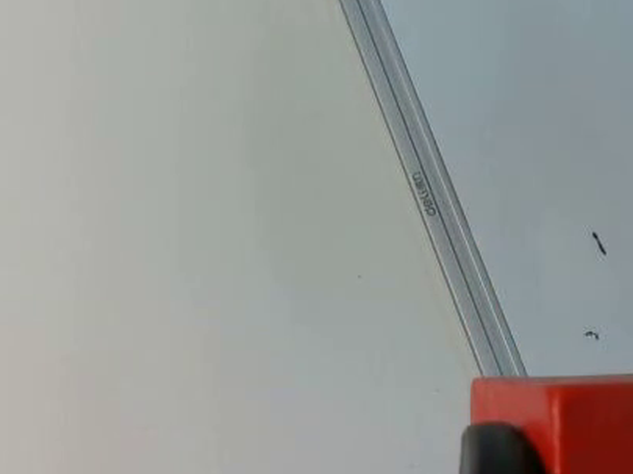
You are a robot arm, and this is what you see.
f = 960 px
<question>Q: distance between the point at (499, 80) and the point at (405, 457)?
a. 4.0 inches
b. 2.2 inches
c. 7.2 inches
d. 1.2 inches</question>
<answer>c. 7.2 inches</answer>
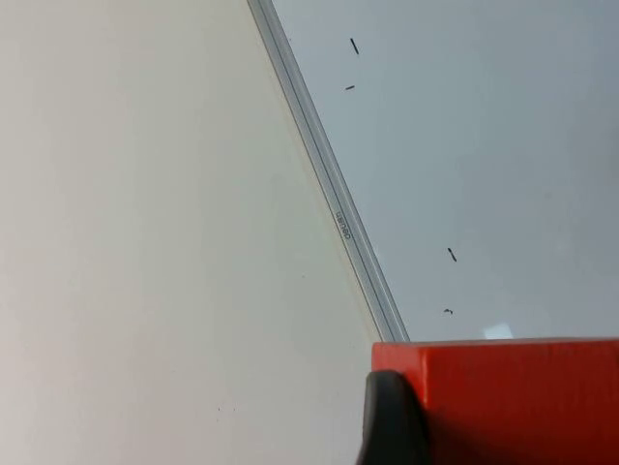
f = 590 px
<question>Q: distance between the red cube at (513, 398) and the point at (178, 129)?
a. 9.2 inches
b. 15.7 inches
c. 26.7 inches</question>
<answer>b. 15.7 inches</answer>
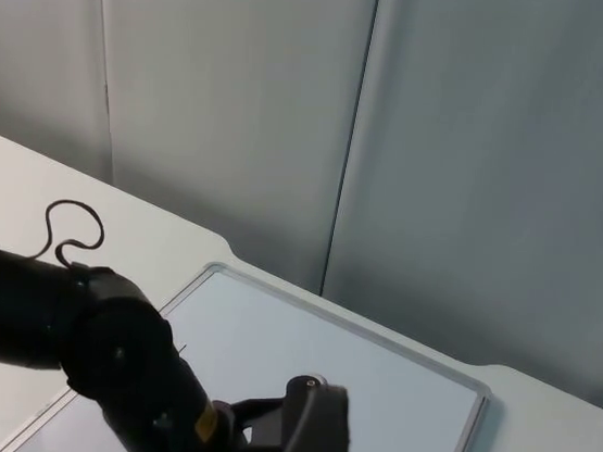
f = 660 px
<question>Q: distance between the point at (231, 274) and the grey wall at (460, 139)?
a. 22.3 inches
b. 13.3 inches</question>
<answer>b. 13.3 inches</answer>
